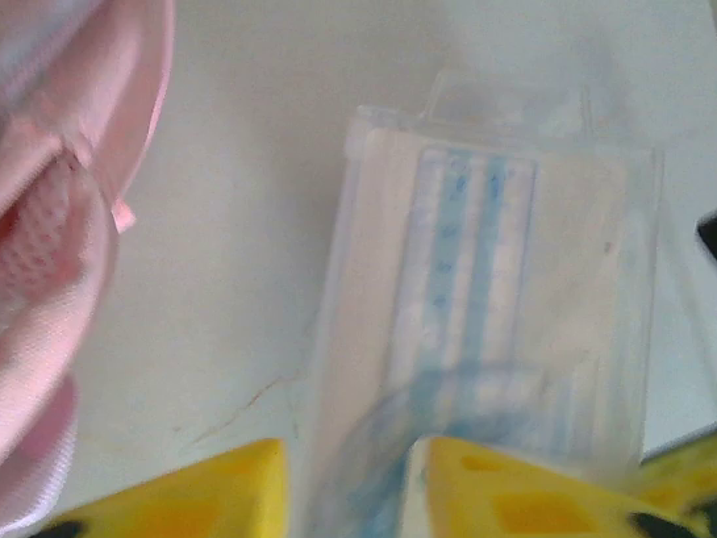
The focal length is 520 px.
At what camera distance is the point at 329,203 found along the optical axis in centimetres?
20.5

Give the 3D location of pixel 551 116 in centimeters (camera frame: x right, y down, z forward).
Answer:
(11.0, -8.7, 29.5)

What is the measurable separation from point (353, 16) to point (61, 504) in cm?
21.0

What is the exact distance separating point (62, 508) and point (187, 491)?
0.330ft

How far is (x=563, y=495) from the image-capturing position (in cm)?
7.0

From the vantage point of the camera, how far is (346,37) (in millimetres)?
220

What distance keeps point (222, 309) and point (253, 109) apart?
2.96 inches

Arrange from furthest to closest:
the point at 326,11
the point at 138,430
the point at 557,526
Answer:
the point at 326,11 > the point at 138,430 > the point at 557,526

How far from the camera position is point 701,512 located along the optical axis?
0.110m

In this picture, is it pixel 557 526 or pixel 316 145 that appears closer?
pixel 557 526

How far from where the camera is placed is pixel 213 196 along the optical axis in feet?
0.587

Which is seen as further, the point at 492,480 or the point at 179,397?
the point at 179,397

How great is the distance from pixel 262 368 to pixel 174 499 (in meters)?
0.111

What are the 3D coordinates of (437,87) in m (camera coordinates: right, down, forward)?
(0.037, -0.086, 0.247)

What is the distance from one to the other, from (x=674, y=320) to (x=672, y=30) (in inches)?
8.85

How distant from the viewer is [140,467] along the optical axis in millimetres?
155

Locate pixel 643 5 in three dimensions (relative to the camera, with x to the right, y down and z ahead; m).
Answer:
(0.207, -0.191, 0.376)

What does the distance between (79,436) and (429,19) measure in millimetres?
229

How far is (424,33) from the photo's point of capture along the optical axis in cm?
24.6

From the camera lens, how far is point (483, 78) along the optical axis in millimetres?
266

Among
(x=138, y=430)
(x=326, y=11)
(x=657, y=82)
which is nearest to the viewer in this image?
(x=138, y=430)

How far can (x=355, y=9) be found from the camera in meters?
0.225

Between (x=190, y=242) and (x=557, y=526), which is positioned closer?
(x=557, y=526)
